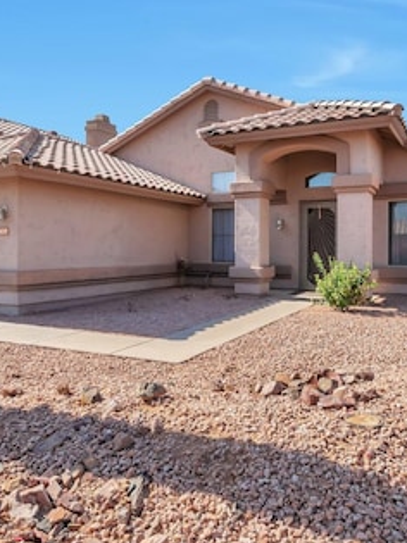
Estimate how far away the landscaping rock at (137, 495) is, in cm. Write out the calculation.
Edge pixels: (141, 474), (134, 516)
Actual size ≈ 31.0 cm
Size in pixels = √((141 − 134)² + (516 − 474)²) = 43 px
Focal length ≈ 520 px
Depth = focal length × actual size / size in pixels = 520 × 31.0 / 43 = 374.9 cm
